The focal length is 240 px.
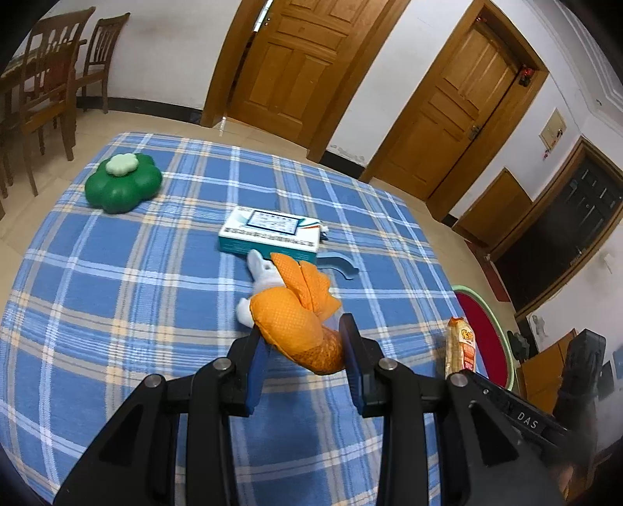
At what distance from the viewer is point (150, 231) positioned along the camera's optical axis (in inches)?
7.56

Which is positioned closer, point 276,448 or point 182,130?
point 276,448

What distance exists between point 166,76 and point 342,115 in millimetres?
1376

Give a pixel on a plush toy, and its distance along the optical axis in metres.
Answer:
(300, 307), 0.111 metres

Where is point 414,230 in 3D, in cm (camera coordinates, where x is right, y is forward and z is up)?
(19.6, 41.0, 5.0)

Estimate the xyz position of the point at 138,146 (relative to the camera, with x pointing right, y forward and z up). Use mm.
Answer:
(-252, 259, 163)

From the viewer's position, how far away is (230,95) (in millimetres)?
1603

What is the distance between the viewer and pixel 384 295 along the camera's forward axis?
0.26 metres

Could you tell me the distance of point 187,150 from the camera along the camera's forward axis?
29.5cm

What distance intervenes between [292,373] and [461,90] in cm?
231.3

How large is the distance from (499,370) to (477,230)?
2380mm

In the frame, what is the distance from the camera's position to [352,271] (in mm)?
252

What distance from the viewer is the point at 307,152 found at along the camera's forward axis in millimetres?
1771

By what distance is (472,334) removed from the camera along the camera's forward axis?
0.21m

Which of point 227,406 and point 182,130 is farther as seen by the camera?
point 182,130

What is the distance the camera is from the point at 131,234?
0.18m

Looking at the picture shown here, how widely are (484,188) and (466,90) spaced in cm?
95.1

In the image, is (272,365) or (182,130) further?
(182,130)
